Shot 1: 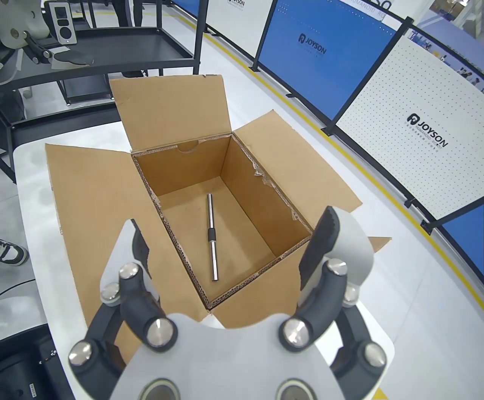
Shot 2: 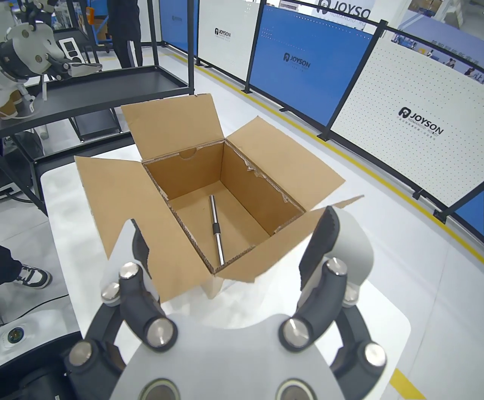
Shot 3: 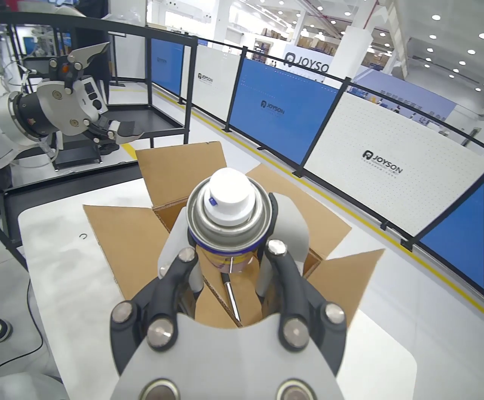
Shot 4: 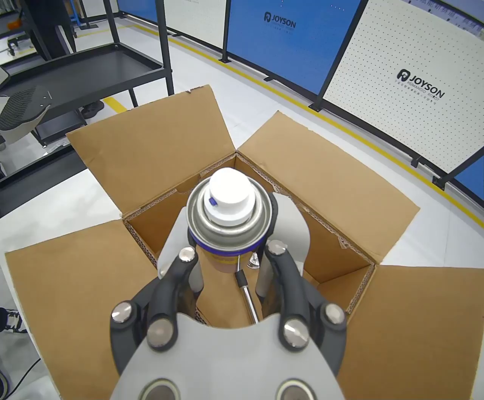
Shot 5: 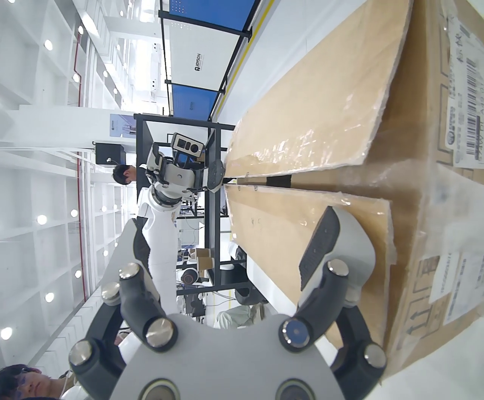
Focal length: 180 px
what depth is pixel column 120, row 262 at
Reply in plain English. The camera sees pixel column 120, row 262 at a depth of 8.5 centimeters.
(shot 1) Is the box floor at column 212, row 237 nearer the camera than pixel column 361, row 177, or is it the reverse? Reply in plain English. Depth-wise, of the box floor at column 212, row 237 and pixel column 361, row 177, the nearer is the box floor at column 212, row 237.
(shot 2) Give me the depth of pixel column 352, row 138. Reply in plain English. The distance between the lens and pixel column 352, row 138 is 201.8 centimeters.
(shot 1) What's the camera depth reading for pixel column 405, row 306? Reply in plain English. From the lens, pixel column 405, row 306 is about 122.6 centimeters away.
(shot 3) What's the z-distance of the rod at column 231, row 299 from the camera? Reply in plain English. Looking through the camera, the rod at column 231, row 299 is about 41.8 centimeters away.
